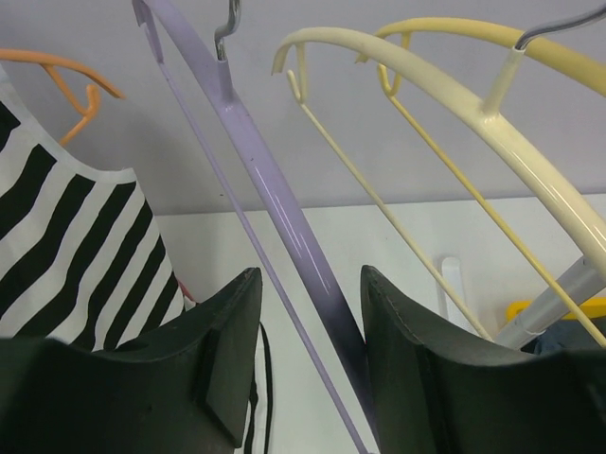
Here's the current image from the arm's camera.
**Question:** Which has the larger distance to the camera, the spot at pixel (x=252, y=91) or the spot at pixel (x=188, y=251)?
[A] the spot at pixel (x=188, y=251)
[B] the spot at pixel (x=252, y=91)
**Answer:** [A] the spot at pixel (x=188, y=251)

**Question:** Which is nearer in depth, the spot at pixel (x=30, y=181) or the spot at pixel (x=154, y=144)?
[A] the spot at pixel (x=154, y=144)
[B] the spot at pixel (x=30, y=181)
**Answer:** [B] the spot at pixel (x=30, y=181)

**Question:** what depth is the spot at pixel (x=446, y=113) at
[A] 1.044 meters
[B] 0.138 meters
[C] 0.531 meters
[D] 0.271 meters
**Answer:** [C] 0.531 meters

**Question:** Range to the spot at pixel (x=0, y=134)?
[A] 0.262 meters
[B] 0.577 meters
[C] 1.266 meters
[D] 2.782 meters
**Answer:** [A] 0.262 meters

